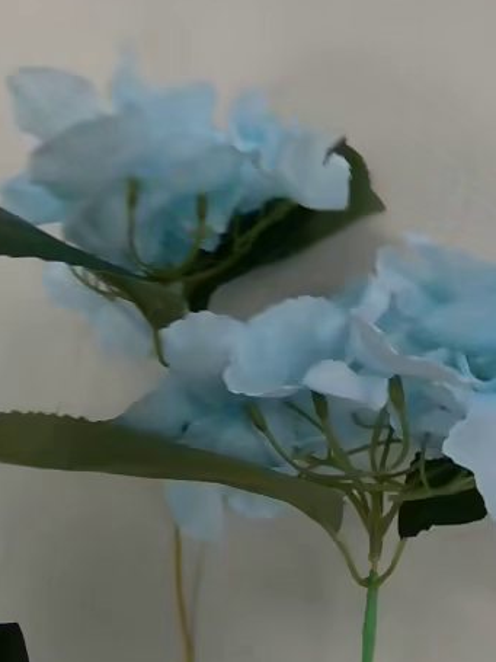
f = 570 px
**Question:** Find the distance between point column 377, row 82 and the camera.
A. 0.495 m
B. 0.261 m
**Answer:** B. 0.261 m

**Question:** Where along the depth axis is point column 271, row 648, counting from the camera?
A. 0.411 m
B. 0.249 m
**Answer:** B. 0.249 m

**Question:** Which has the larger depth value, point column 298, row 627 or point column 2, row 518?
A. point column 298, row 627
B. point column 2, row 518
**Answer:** B. point column 2, row 518

